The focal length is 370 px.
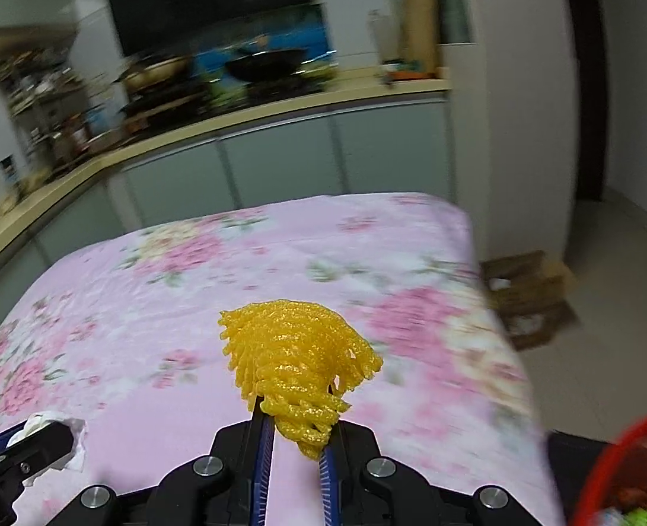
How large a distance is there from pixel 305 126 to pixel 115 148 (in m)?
0.73

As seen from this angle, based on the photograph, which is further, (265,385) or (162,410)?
(162,410)

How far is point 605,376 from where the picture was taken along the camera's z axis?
34.41 inches

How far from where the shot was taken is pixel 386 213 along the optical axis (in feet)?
1.50

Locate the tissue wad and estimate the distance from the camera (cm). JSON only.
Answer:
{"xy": [37, 422], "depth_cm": 14.3}

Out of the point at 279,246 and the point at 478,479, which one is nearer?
the point at 478,479

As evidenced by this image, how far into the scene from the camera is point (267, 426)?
0.288 feet

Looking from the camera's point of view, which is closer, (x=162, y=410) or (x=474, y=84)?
(x=162, y=410)

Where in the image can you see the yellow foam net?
(295,362)

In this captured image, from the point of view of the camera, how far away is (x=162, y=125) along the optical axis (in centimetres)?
124.0

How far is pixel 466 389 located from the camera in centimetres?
21.5

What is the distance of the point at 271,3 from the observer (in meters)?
1.22

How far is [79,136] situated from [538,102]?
1649mm

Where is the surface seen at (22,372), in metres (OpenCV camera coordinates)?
(-0.350, 0.115, 0.303)

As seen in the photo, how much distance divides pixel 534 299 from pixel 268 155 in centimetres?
92.4

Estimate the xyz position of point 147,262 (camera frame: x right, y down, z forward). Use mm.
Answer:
(-235, -6, 451)

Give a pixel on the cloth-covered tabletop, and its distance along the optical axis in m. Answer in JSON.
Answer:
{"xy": [155, 334], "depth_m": 0.325}

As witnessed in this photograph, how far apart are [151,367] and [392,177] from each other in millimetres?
1053

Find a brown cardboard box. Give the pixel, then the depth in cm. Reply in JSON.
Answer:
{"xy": [529, 299], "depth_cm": 95.2}

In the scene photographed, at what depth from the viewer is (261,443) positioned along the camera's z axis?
80 millimetres

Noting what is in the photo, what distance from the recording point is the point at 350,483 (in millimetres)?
69
